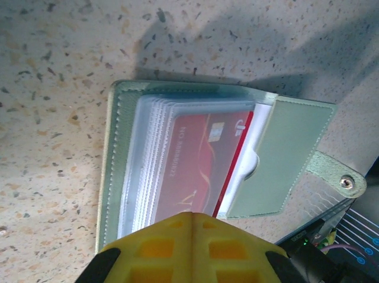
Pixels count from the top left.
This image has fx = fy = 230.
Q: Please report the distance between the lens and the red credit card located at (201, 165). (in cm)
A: 12.2cm.
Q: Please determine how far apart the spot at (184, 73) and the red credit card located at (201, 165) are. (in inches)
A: 1.9in.
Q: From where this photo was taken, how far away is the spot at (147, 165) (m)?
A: 0.105m.
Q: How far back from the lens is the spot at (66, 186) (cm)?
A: 10.0cm.
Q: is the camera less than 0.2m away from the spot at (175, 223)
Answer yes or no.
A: Yes.
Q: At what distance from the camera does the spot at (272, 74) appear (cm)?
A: 14.4cm.
